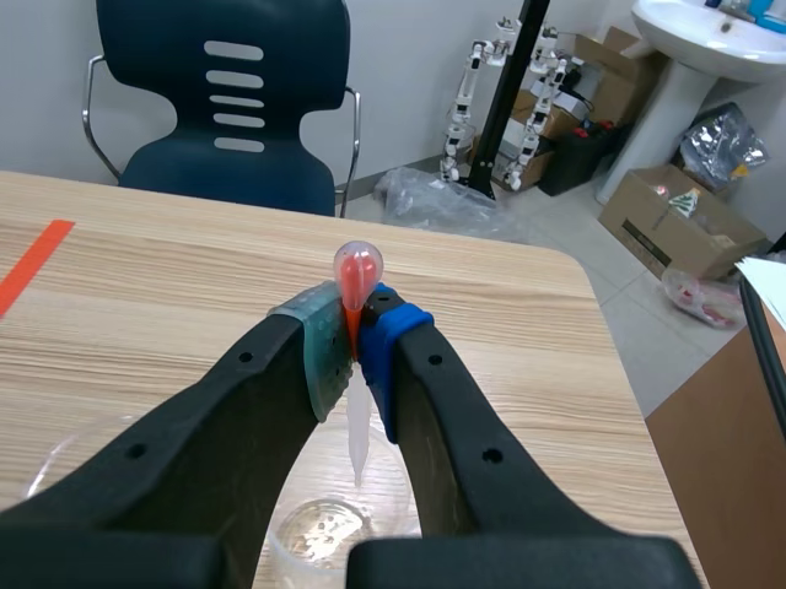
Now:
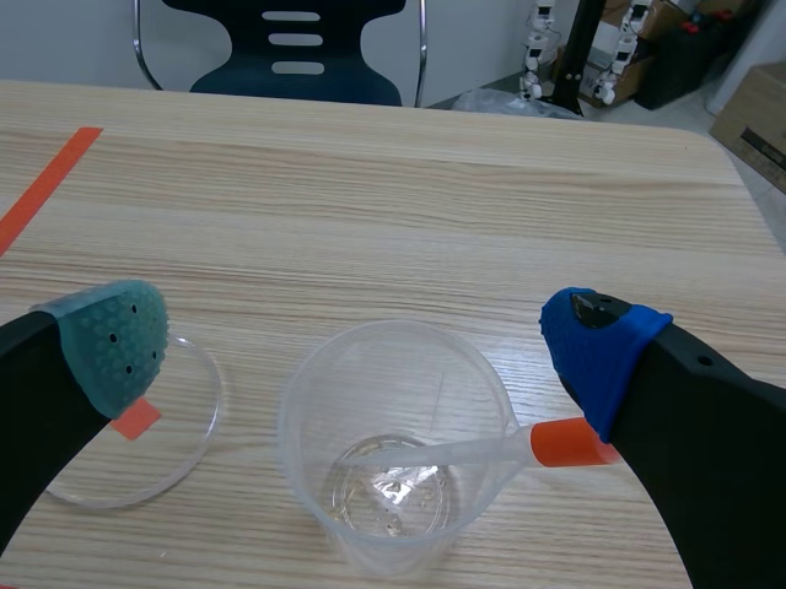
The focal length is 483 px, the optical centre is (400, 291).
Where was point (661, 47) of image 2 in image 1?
[559, 144]
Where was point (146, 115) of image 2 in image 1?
[116, 212]
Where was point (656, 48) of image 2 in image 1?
[555, 145]
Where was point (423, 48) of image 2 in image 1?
[356, 142]
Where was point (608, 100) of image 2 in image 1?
[515, 186]
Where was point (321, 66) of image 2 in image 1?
[261, 145]
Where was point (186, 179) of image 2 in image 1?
[154, 276]
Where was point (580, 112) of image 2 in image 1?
[492, 194]
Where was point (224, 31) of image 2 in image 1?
[170, 106]
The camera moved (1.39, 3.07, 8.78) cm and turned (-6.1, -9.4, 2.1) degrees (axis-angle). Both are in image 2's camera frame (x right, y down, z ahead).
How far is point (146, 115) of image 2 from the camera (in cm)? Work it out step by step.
Same point in image 1: (116, 212)
Lens distortion: small
With the camera's turn undone = (116, 212) rotated by (6.1, 9.4, -2.1) degrees = (206, 175)
Disparity in x = 206 - 146 = 60 px
Pixels from centre = 206 - 400 = -194 px
Depth = (focal length * move right - pixels from centre * move ahead) / disparity = (483 * 1.39 - (-194) * 8.78) / 60 = (671.37 - (-1703.32)) / 60 = 2374.69 / 60 = 39.6 cm
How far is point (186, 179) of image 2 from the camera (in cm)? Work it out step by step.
Same point in image 1: (154, 276)
Lens distortion: small
With the camera's turn undone = (154, 276) rotated by (6.1, 9.4, -2.1) degrees = (244, 234)
Disparity in x = 244 - 186 = 58 px
Pixels from centre = 244 - 400 = -156 px
Depth = (focal length * move right - pixels from centre * move ahead) / disparity = (483 * 1.39 - (-156) * 8.78) / 58 = (671.37 - (-1369.68)) / 58 = 2041.05 / 58 = 35.2 cm
